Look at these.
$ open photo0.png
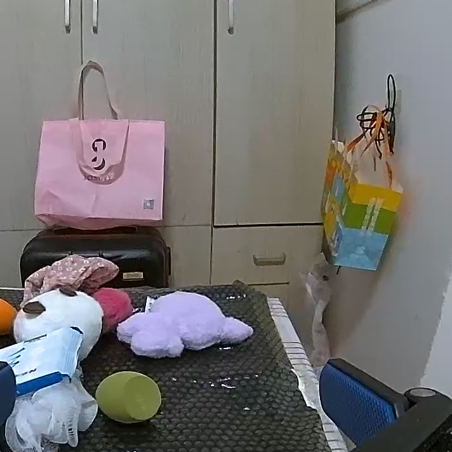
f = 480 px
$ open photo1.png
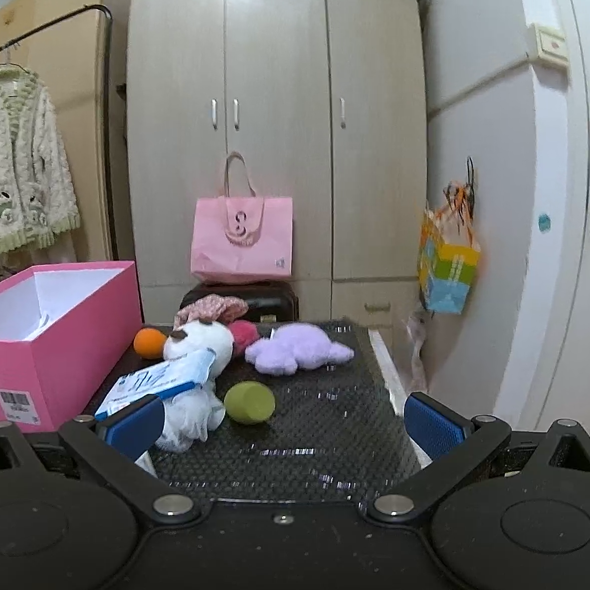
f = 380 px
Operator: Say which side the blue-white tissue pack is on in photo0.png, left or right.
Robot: Left.
